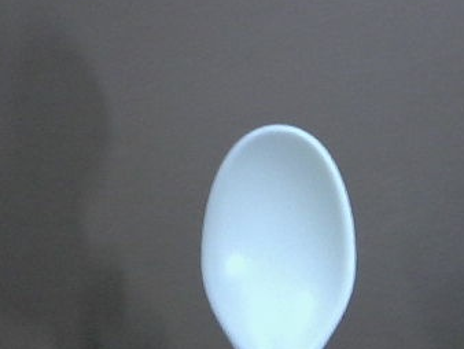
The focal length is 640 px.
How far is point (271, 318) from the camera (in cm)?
13.8
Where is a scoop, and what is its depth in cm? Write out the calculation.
Location: (277, 252)
Opposite edges: (205, 284), (352, 284)
Size in pixels = 352 − 205 = 147 px
Actual size ≈ 3.3 cm
Distance = focal length × actual size / size in pixels = 640 × 3.3 / 147 = 14.4 cm
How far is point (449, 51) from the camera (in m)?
0.232
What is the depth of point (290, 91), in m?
0.223
